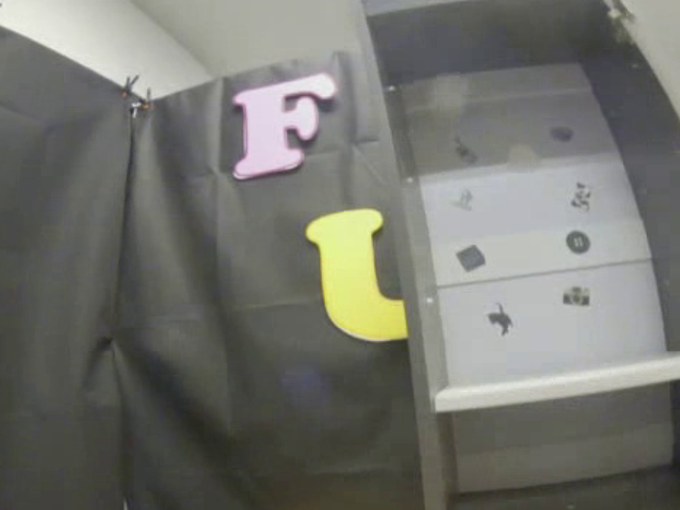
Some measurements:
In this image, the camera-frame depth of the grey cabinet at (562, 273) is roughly 712 mm.
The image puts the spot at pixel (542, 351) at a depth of 695 mm.
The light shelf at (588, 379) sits 416 mm from the camera.
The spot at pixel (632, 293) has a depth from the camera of 665 mm.
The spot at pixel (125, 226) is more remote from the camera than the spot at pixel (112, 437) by 227 mm.
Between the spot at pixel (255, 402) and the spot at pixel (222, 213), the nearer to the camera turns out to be the spot at pixel (255, 402).
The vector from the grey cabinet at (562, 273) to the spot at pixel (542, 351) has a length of 152 mm.
